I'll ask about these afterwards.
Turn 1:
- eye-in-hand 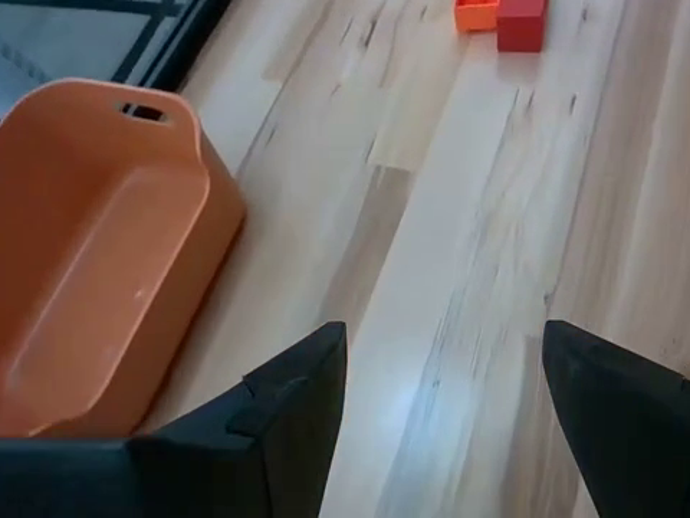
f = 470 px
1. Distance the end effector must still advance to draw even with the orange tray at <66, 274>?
20.3 centimeters
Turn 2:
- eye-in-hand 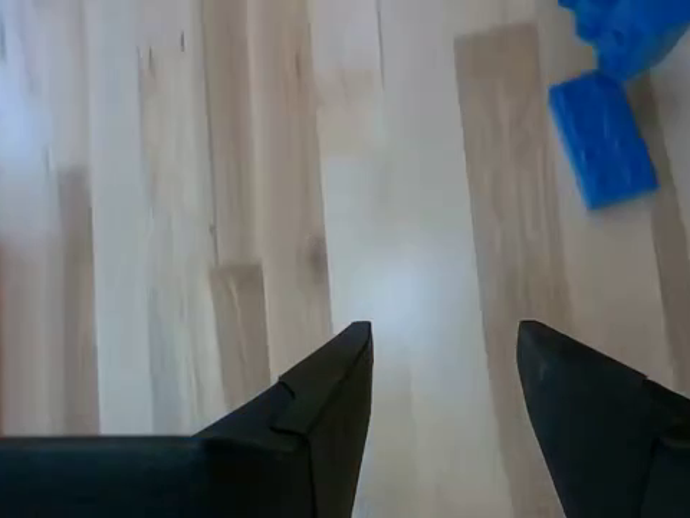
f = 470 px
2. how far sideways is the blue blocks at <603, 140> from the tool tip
right 8.8 centimeters
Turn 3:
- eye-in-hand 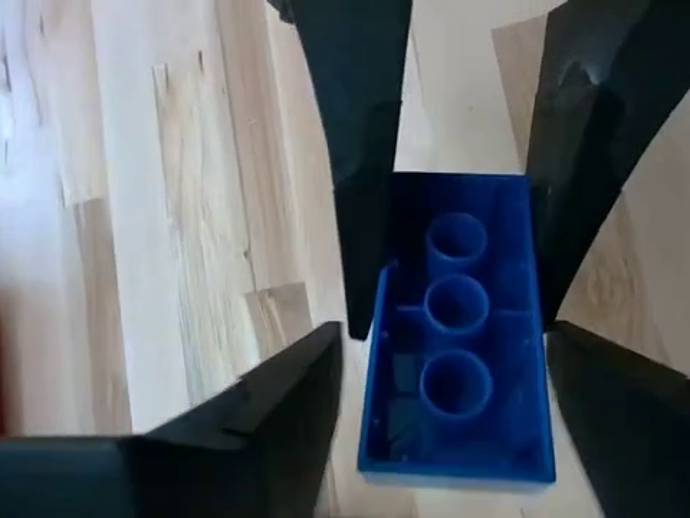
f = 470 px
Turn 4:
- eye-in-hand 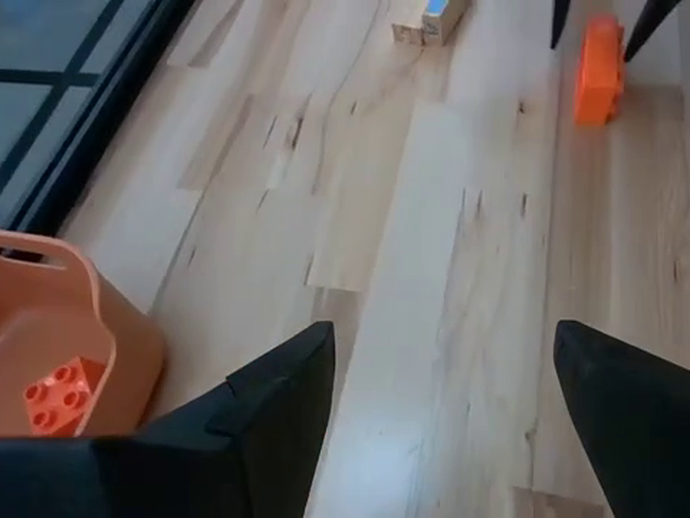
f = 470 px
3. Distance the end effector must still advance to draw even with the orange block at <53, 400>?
10.5 centimeters
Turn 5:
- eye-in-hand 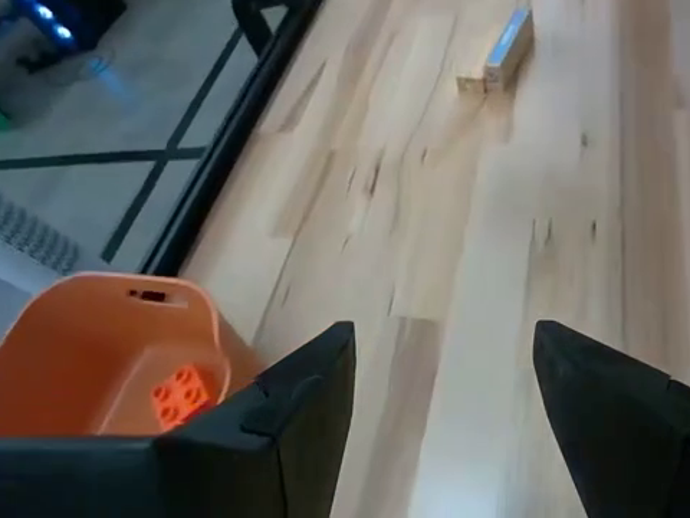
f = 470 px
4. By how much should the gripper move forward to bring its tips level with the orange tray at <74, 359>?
16.4 centimeters
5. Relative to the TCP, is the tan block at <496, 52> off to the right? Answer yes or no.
yes
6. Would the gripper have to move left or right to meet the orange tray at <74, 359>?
left
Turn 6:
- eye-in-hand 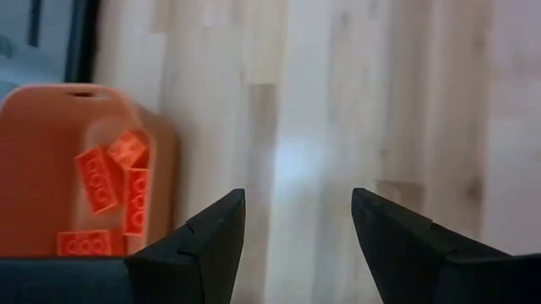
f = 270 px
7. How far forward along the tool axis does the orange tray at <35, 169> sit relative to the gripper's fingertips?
15.0 centimeters
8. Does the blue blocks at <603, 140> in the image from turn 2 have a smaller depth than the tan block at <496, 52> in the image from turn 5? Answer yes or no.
yes
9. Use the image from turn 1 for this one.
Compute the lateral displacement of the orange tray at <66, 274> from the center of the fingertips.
left 24.5 centimeters
